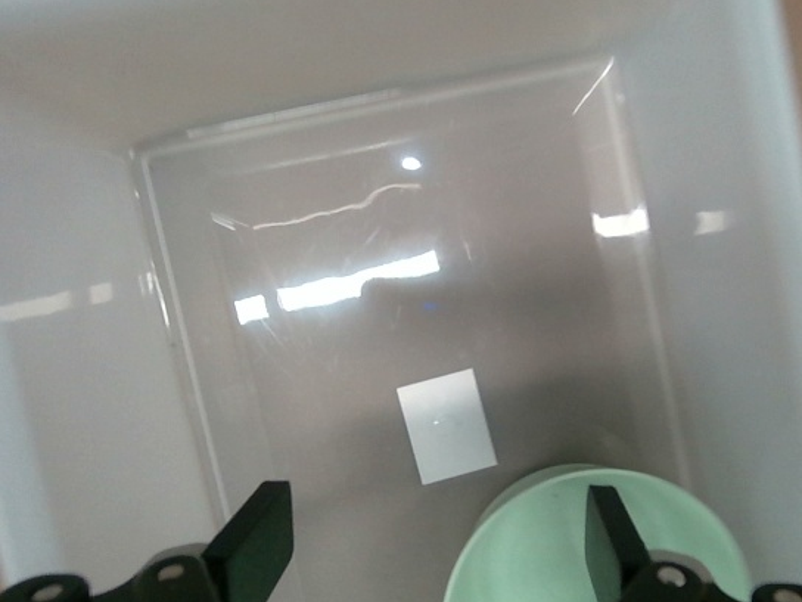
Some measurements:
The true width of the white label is 3.6 cm.
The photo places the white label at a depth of 26.1 cm.
